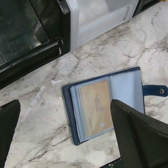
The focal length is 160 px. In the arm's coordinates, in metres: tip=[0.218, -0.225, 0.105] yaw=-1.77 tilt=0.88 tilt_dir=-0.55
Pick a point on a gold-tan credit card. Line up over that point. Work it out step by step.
Gold-tan credit card: pixel (95, 107)
Going straight down, the gripper lands at: (43, 92)
Gap right in the picture ≈ 0.085 m
Gap up in the picture ≈ -0.029 m
Picture right, in the arm's axes = (cos(yaw), sin(yaw)) = (cos(-1.77), sin(-1.77)) = (-0.198, -0.980)
Picture up, in the arm's axes = (-sin(yaw), cos(yaw)) = (0.980, -0.198)
Move = gap right × picture right + gap up × picture up = 0.085 × (-0.198, -0.980) + (-0.029) × (0.980, -0.198) = (-0.045, -0.078) m
Goal = tip + move = (0.218, -0.225) + (-0.045, -0.078) = (0.173, -0.303) m
Length of the move = √((-0.045)² + (-0.078)²) = 0.090 m
Already lined up (within 0.02 m)? 0.090 ≥ 0.02, so no
